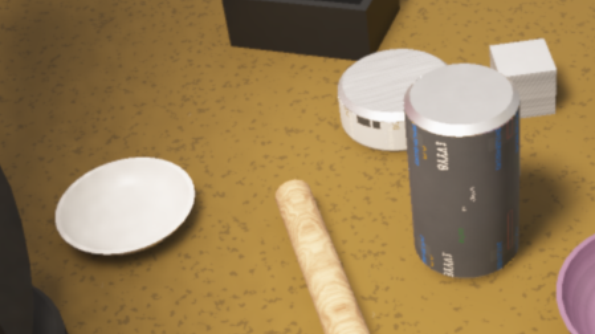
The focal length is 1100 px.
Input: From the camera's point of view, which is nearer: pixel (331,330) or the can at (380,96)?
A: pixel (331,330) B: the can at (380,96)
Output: A
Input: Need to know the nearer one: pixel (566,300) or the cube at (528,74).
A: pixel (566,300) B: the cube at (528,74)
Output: A
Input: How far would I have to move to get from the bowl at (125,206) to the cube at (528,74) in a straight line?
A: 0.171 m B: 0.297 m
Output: B
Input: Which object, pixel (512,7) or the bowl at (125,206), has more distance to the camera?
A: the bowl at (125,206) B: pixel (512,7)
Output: B
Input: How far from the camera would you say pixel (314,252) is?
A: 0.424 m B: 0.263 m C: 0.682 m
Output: C
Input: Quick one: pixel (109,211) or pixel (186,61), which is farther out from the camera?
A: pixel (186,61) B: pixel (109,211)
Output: A
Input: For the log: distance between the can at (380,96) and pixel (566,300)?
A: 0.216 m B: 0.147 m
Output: A
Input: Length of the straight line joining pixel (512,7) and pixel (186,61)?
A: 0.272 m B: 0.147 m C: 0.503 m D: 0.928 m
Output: A
